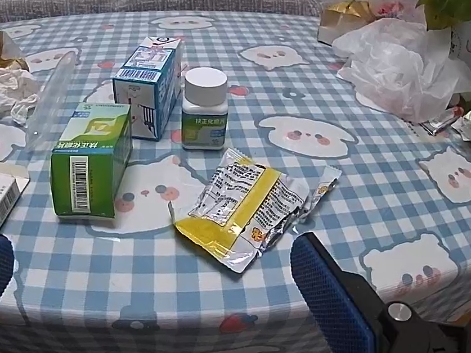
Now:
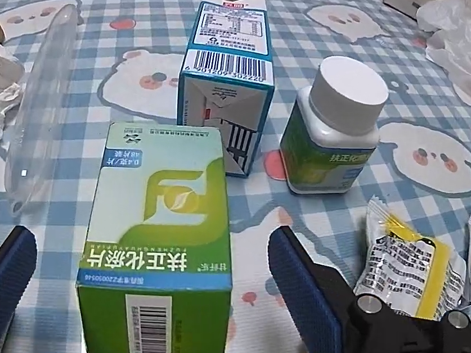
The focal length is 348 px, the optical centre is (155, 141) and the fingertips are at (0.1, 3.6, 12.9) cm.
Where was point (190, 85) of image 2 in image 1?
[117, 84]
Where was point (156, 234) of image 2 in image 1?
[87, 137]
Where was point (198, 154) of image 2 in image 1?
[115, 113]
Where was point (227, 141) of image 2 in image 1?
[141, 116]
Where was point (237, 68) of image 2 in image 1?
[141, 75]
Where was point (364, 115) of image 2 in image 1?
[210, 94]
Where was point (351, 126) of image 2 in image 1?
[202, 101]
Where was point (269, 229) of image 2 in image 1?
[164, 164]
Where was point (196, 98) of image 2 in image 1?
[122, 92]
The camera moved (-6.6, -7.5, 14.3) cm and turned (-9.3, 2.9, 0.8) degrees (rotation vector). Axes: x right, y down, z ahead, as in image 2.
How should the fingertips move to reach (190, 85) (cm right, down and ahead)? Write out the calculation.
In image 1: (117, 84)
Lens distortion: small
Corrected for the turn = (117, 84) rotated by (9.3, -2.9, -0.8) degrees = (96, 24)
Parallax in x = 96 − 190 = -94 px
Pixels from centre = 96 − 155 = -59 px
Depth = (focal length × move right − pixels from centre × move ahead) / parallax = (348 × (-6.6) − (-59) × 14.3) / (-94) = (-2296.8 − (-843.7)) / (-94) = -1453.1 / (-94) = 15.5 cm
Right of the camera = (x − centre x) × depth / focal length = (190 − 155) × 15.5 / 348 = 1.6 cm
Down from the camera = (y − centre y) × depth / focal length = (85 − 141) × 15.5 / 348 = -2.5 cm
From the fingertips = (right, down, depth) − fingertips = (1.6, -2.5, 15.5) − (0.1, 3.6, 12.9) = (1.5, -6.1, 2.6) cm
Between the fingers? no
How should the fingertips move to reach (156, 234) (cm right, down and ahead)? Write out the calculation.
In image 1: (87, 137)
Lens distortion: small
Corrected for the turn = (87, 137) rotated by (9.3, -2.9, -0.8) degrees = (67, 81)
Parallax in y = 81 − 234 = -153 px
Pixels from centre = 81 − 141 = -60 px
Depth = (focal length × move down − pixels from centre × move ahead) / parallax = (348 × (-7.5) − (-60) × 14.3) / (-153) = (-2610 − (-858)) / (-153) = -1752 / (-153) = 11.5 cm
Right of the camera = (x − centre x) × depth / focal length = (156 − 155) × 11.5 / 348 = 0.0 cm
Down from the camera = (y − centre y) × depth / focal length = (234 − 141) × 11.5 / 348 = 3.1 cm
From the fingertips = (right, down, depth) − fingertips = (0.0, 3.1, 11.5) − (0.1, 3.6, 12.9) = (-0.1, -0.5, -1.4) cm
Between the fingers? yes
